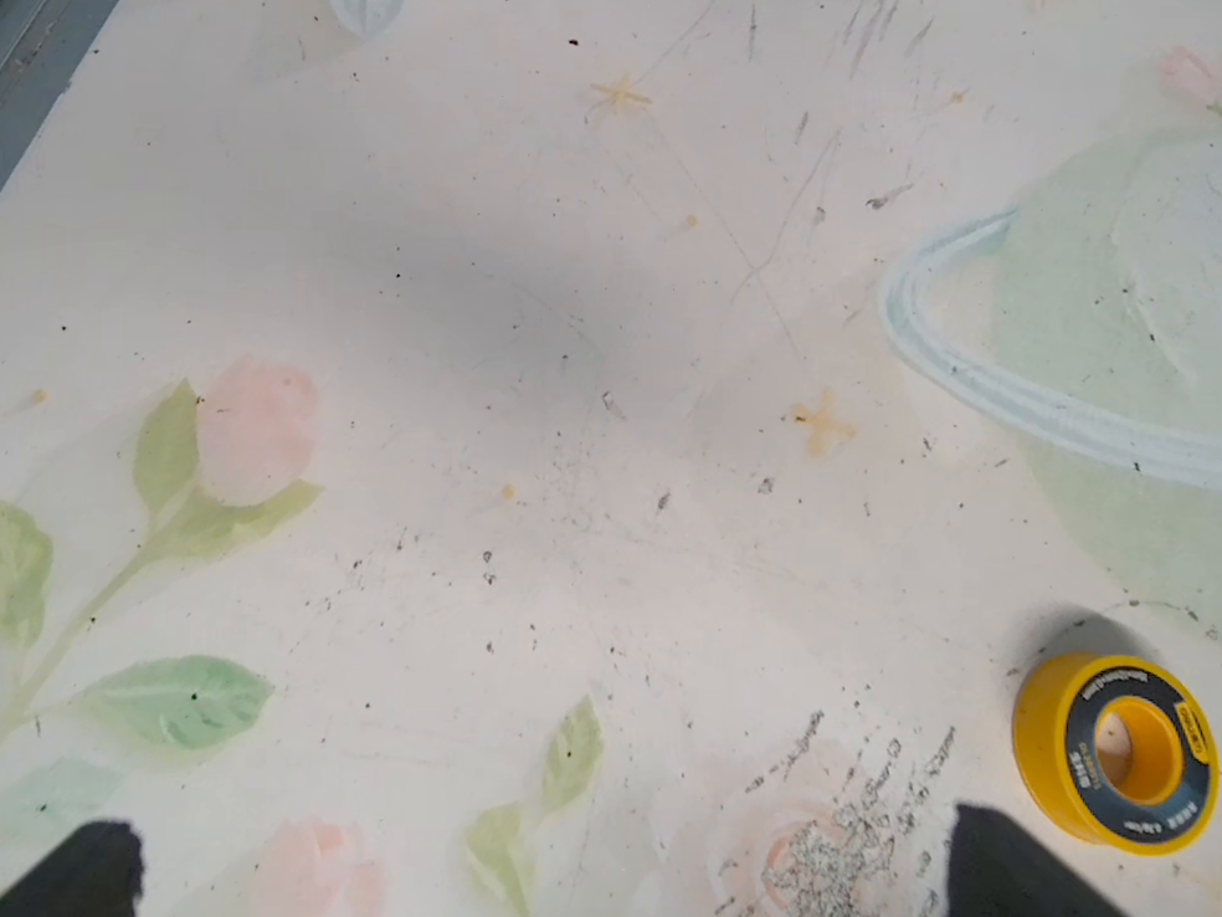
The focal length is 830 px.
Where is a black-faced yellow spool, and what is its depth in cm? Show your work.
Location: (1114, 748)
Endpoints: (1015, 754), (1215, 754)
Size in pixels = 1215 - 1015 = 200 px
Physical size ≈ 5.9 cm
Distance = focal length × physical size / size in pixels = 830 × 5.9 / 200 = 24.5 cm
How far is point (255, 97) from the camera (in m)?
0.31
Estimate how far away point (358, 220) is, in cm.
29.7
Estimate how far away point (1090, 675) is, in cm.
26.5
